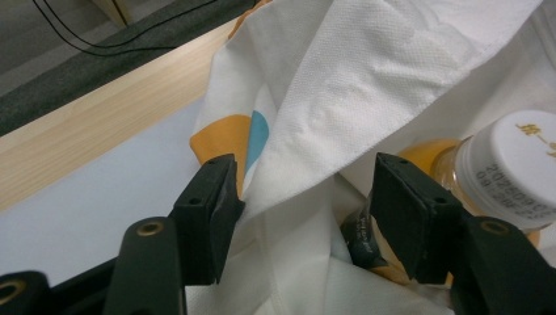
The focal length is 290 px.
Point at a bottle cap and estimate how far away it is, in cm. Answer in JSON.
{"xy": [506, 158], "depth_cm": 7.4}
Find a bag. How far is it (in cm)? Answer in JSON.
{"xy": [348, 79], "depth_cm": 9.4}
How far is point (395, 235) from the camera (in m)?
0.09
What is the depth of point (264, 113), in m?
0.20
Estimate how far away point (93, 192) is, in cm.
23.9
